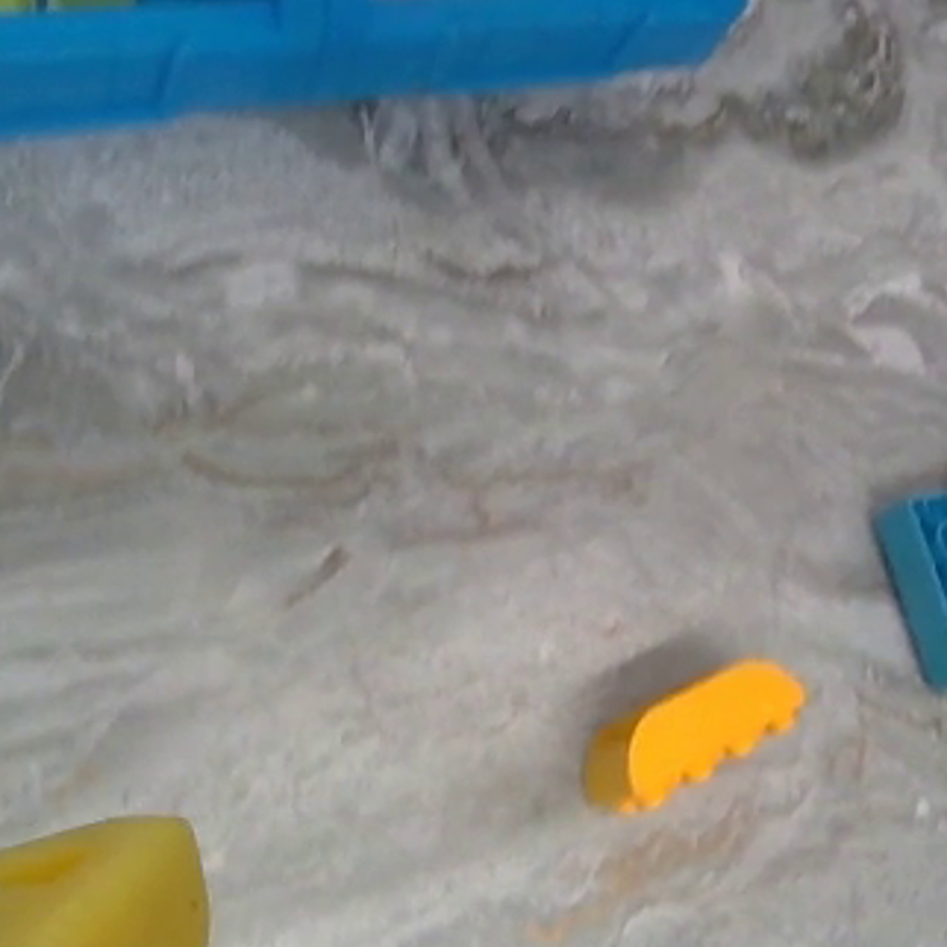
Q1. Reading the picture downward from its upper edge, which comes last, the blue brick at pixel (x=939, y=548) or the small orange arched plastic brick at pixel (x=657, y=748)?
A1. the small orange arched plastic brick

Q2. If a strip of tape covers one side edge of the picture far enough to hide the small orange arched plastic brick at pixel (x=657, y=748) but not the blue brick at pixel (x=939, y=548), which edge is it on: right or left?
A2. left

Q3. Which would survive longer if the image were gradually cropped from the right: the blue brick at pixel (x=939, y=548) or the small orange arched plastic brick at pixel (x=657, y=748)?
A3. the small orange arched plastic brick

